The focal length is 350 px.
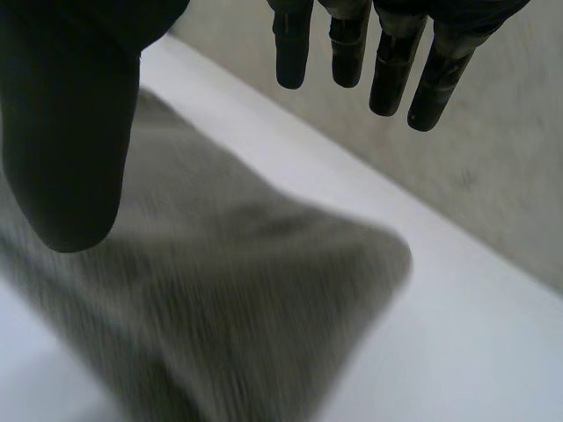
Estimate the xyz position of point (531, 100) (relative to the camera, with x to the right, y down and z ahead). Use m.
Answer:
(0.375, -0.159, 0.508)

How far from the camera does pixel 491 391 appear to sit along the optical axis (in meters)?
0.362

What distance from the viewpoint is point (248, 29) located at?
0.758 metres

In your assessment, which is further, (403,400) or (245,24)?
(245,24)

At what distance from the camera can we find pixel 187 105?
60.6 centimetres

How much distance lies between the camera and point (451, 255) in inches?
20.20

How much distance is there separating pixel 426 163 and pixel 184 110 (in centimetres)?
42.9

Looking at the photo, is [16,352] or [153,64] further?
[153,64]

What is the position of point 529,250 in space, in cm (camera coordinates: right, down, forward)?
(39.2, 6.6, 53.7)

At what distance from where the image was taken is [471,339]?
406 millimetres

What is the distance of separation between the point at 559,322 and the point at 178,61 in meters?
0.787

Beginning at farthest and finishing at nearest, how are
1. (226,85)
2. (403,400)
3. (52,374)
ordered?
(226,85) → (403,400) → (52,374)

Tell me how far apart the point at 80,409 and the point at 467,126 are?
0.615 metres

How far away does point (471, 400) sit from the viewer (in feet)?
1.153

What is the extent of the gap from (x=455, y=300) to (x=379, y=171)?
278mm

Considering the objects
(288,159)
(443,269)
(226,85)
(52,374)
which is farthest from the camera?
(226,85)

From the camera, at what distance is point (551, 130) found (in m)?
0.501

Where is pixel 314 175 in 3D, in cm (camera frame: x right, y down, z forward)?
(5.9, -5.4, 56.9)

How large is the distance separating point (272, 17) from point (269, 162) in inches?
14.31

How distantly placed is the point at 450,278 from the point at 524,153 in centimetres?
23.1

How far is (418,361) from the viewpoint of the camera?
1.221 ft

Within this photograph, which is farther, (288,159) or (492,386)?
(288,159)

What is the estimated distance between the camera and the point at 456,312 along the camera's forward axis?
0.430 metres
